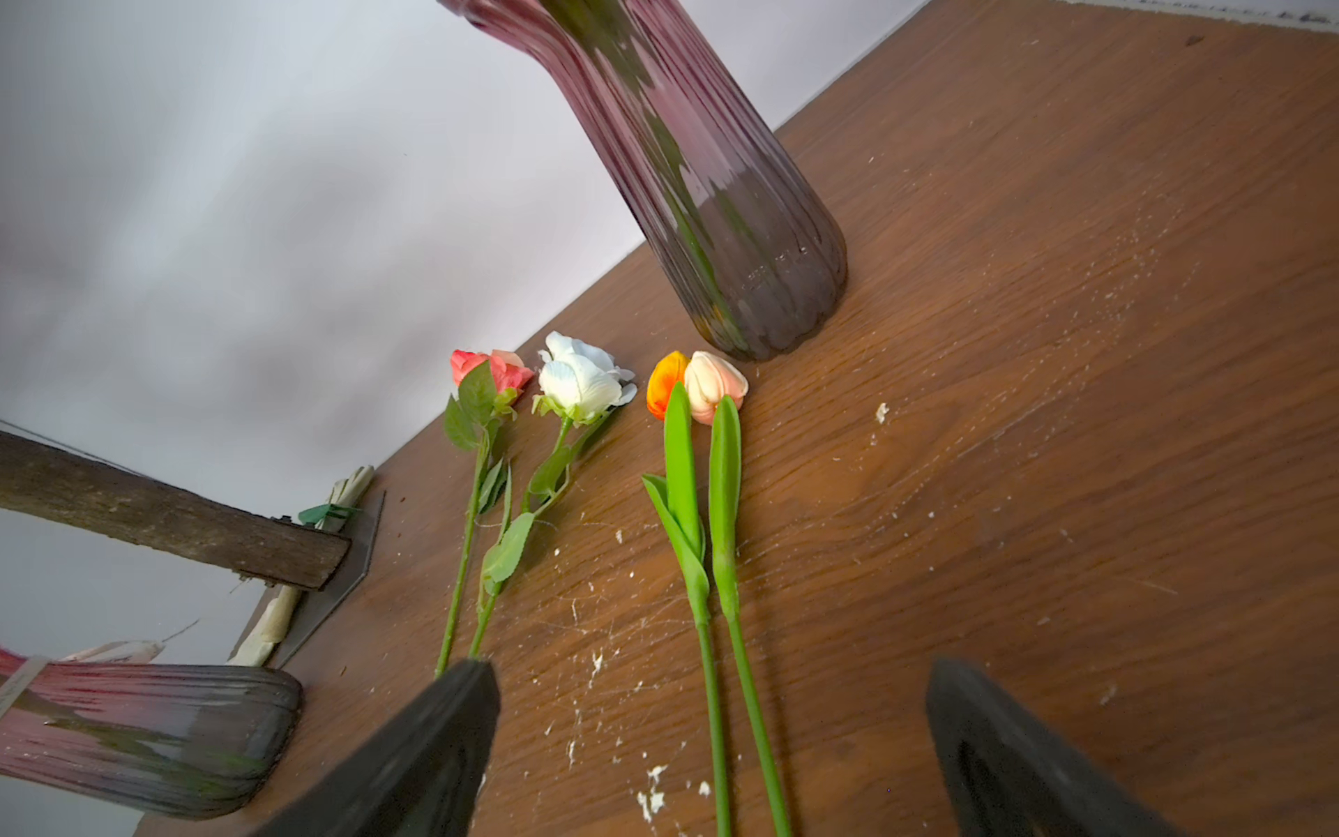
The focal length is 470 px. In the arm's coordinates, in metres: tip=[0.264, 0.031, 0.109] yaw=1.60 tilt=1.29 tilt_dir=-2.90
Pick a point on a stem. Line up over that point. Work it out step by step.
Stem: pixel (736, 635)
Going straight down, the gripper lands at: (891, 774)
Gap right in the picture ≈ -0.044 m
Gap up in the picture ≈ 0.045 m
Picture right, in the arm's axes = (cos(yaw), sin(yaw)) = (cos(1.60), sin(1.60)) = (-0.029, 1.000)
Picture up, in the arm's axes = (-sin(yaw), cos(yaw)) = (-1.000, -0.029)
Move = gap right * picture right + gap up * picture up = -0.044 * (-0.029, 1.000) + 0.045 * (-1.000, -0.029) = (-0.044, -0.045) m
New position = tip + move = (0.264, 0.031) + (-0.044, -0.045) = (0.220, -0.014) m
Length of the move = sqrt((-0.044)^2 + (-0.045)^2) = 0.063 m
Already lined up (within 0.02 m)? 0.063 >= 0.02, so no
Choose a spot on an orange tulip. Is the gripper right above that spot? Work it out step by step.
Orange tulip: pixel (671, 364)
Going straight down, the gripper lands at: (891, 774)
Gap right in the picture ≈ -0.073 m
Gap up in the picture ≈ 0.212 m
Picture right, in the arm's axes = (cos(yaw), sin(yaw)) = (cos(1.60), sin(1.60)) = (-0.029, 1.000)
Picture up, in the arm's axes = (-sin(yaw), cos(yaw)) = (-1.000, -0.029)
Move = gap right * picture right + gap up * picture up = -0.073 * (-0.029, 1.000) + 0.212 * (-1.000, -0.029) = (-0.210, -0.079) m
New position = tip + move = (0.264, 0.031) + (-0.210, -0.079) = (0.054, -0.048) m
Length of the move = sqrt((-0.210)^2 + (-0.079)^2) = 0.224 m
Lined up (within 0.02 m)? 0.224 >= 0.02, so no
